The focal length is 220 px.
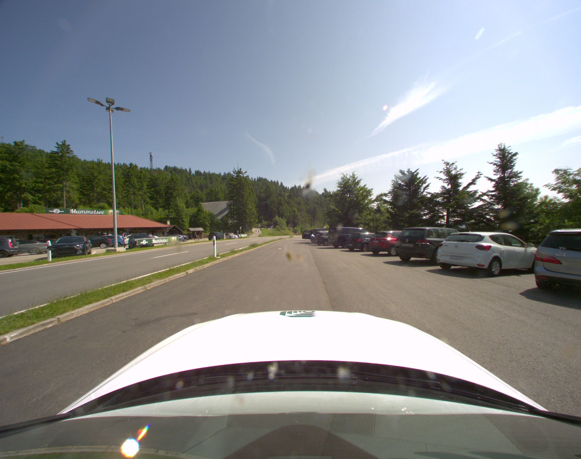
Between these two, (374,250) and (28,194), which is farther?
(28,194)

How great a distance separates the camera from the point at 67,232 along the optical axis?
39.7 metres

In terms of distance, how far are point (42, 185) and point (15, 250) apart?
222 ft

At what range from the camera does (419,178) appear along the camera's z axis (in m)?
21.0

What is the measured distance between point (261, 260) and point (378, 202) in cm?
2300

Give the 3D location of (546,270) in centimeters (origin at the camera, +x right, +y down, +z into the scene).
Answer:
(599, 99, 517)

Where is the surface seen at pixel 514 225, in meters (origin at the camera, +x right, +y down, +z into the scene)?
(16.63, -0.22, 16.44)

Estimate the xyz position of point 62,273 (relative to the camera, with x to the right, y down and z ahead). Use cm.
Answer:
(-907, 175, 849)

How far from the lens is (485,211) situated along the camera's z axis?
18.3 meters

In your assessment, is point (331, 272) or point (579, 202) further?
point (579, 202)

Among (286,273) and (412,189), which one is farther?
(412,189)

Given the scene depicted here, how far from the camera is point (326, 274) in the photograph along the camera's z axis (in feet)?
23.8

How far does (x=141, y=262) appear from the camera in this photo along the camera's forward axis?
37.0ft

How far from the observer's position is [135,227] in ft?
147

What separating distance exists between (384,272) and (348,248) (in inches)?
383

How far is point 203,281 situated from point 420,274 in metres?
7.09

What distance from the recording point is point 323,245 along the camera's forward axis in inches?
908

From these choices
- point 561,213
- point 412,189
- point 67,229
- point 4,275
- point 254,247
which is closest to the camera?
point 4,275

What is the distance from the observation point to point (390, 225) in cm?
2266

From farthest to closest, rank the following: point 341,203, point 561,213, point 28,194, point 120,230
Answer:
point 28,194 → point 120,230 → point 341,203 → point 561,213

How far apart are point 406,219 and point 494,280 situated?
51.1 feet

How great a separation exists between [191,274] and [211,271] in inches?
27.2

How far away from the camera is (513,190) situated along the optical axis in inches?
668
